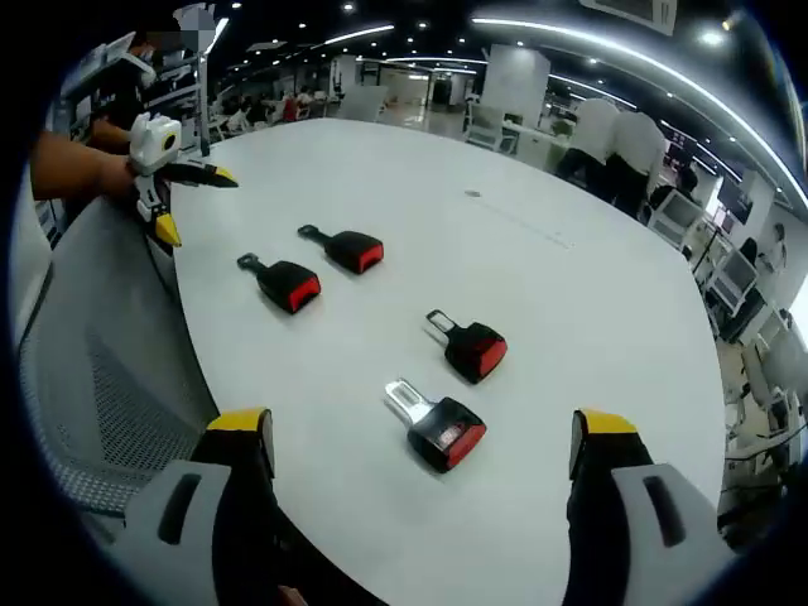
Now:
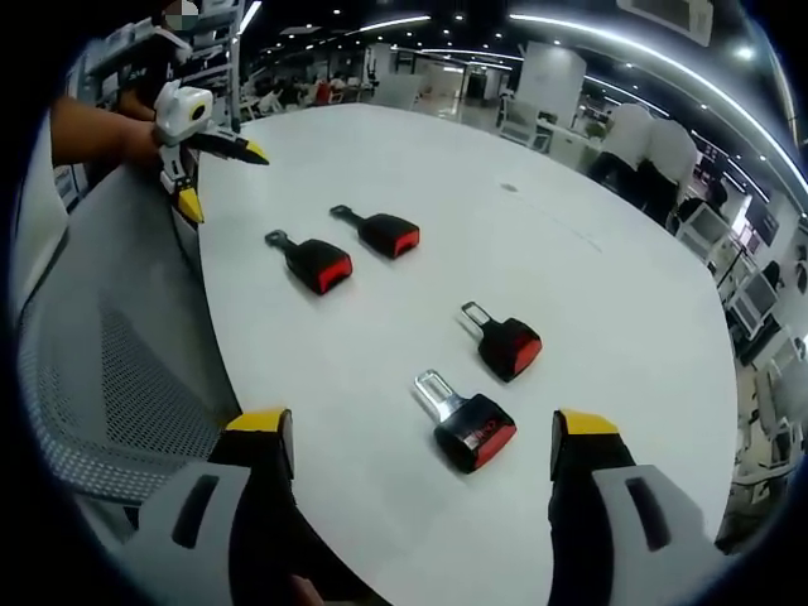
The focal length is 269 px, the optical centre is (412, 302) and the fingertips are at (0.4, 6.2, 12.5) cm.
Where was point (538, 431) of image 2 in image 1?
[510, 430]
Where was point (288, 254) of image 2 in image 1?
[260, 276]
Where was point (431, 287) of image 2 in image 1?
[396, 298]
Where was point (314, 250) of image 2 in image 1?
[284, 272]
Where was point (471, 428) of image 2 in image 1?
[441, 430]
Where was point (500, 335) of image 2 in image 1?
[465, 339]
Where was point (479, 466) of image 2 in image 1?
[452, 466]
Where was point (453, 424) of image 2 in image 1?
[424, 427]
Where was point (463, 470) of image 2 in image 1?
[438, 470]
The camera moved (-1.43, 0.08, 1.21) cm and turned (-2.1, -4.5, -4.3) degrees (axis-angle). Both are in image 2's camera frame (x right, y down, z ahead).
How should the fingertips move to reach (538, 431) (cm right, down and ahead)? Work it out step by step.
Same point in image 1: (510, 430)
Lens distortion: too large to triangulate
Depth ≈ 21.0 cm
Right of the camera ≈ 11.7 cm
Down from the camera ≈ 12.0 cm
From the fingertips = (right, down, depth) - fingertips = (11.7, 12.0, 21.0) - (0.4, 6.2, 12.5) = (11.3, 5.8, 8.5) cm
Between the fingers? no
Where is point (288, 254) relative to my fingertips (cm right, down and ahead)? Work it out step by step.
Same point in image 1: (260, 276)
Lens distortion: too large to triangulate
Depth ≈ 30.4 cm
Right of the camera ≈ -15.3 cm
Down from the camera ≈ -6.0 cm
From the fingertips = (right, down, depth) - fingertips = (-15.3, -6.0, 30.4) - (0.4, 6.2, 12.5) = (-15.7, -12.2, 17.9) cm
Between the fingers? no
